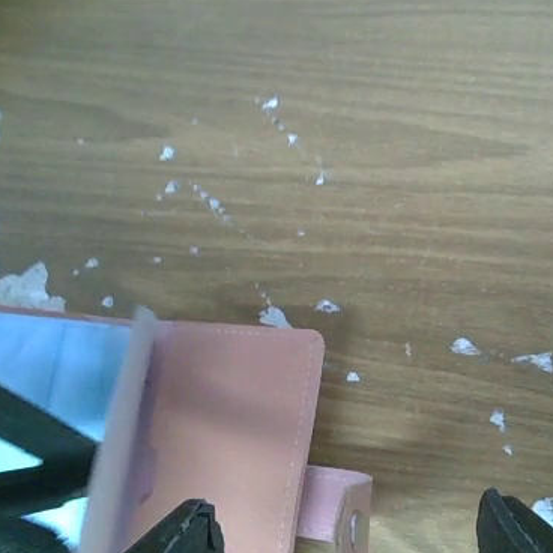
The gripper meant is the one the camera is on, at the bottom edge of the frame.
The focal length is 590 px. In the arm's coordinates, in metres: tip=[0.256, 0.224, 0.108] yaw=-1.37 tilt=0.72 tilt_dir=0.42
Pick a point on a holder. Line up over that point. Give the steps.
Holder: at (233, 420)
Spot straight below the gripper: (410, 504)
Offset right in the image ≈ -0.039 m
Offset up in the image ≈ 0.023 m
Image right, in the arm's axes = (cos(yaw), sin(yaw)) = (cos(-1.37), sin(-1.37)) = (0.199, -0.980)
Image up, in the arm's axes = (-sin(yaw), cos(yaw)) = (0.980, 0.199)
Move = offset right * image right + offset up * image up = -0.039 * (0.199, -0.980) + 0.023 * (0.980, 0.199) = (0.015, 0.043) m
New position = tip + move = (0.256, 0.224) + (0.015, 0.043) = (0.271, 0.267) m
Length of the move = sqrt(0.015^2 + 0.043^2) = 0.046 m
Lined up before moving (within 0.02 m)? 0.046 >= 0.02, so no
